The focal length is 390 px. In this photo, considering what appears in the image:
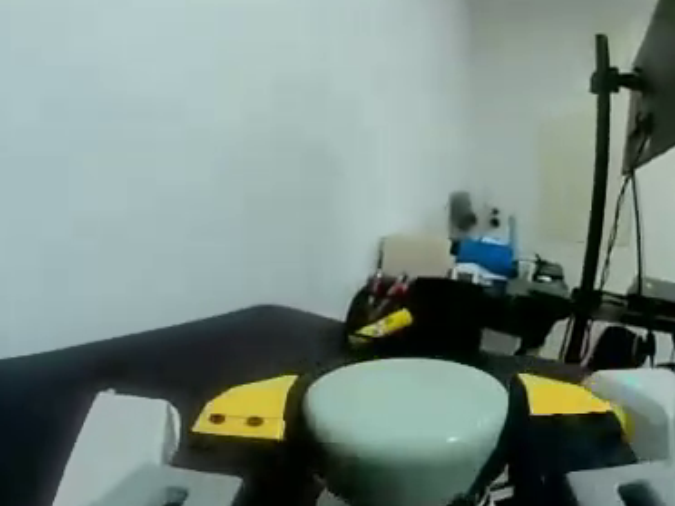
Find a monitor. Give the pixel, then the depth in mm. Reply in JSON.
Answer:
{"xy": [655, 75], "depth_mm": 492}

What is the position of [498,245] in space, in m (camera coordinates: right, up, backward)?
(0.660, 0.022, -1.487)

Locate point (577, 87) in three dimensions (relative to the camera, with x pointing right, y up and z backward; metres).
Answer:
(1.466, 1.003, -1.861)

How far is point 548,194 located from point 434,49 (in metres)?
1.133

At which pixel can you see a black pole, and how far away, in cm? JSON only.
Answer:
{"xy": [599, 202], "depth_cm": 69.9}

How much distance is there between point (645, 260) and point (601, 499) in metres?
2.503

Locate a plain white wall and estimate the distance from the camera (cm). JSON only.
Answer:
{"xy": [135, 84], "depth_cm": 49.8}

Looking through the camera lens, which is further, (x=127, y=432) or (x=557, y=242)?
(x=557, y=242)

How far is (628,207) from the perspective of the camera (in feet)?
5.890

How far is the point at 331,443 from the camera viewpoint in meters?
0.088

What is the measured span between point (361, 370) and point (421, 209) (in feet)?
5.411

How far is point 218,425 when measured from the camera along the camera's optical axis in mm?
89

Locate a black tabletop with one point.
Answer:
(6, 401)

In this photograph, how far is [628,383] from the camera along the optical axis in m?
0.129

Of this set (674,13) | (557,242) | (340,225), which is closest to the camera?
(674,13)

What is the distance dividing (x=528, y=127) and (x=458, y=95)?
515 millimetres

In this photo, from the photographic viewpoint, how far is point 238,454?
0.254ft

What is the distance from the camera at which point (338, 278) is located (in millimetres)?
1145

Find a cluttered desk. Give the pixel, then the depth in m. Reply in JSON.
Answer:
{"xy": [661, 305], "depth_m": 0.487}

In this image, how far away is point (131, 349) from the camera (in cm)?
51.2

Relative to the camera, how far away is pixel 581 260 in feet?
6.488

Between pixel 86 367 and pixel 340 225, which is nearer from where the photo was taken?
pixel 86 367
